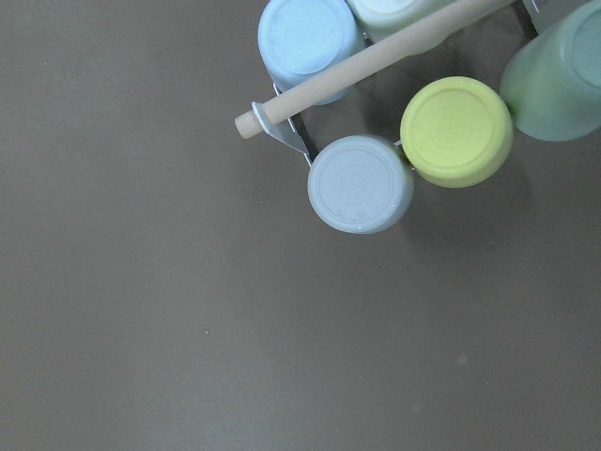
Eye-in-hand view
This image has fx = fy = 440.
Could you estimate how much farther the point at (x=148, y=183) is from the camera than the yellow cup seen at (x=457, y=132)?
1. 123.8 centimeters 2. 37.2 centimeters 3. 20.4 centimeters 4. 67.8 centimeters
3.
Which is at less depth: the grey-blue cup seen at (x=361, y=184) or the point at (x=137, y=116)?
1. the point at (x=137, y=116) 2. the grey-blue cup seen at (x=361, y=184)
2.
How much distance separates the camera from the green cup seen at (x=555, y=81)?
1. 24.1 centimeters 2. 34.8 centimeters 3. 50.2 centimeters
1.
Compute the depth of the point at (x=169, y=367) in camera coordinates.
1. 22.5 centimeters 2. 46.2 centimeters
2.
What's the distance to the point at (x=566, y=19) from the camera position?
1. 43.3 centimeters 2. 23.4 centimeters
2.
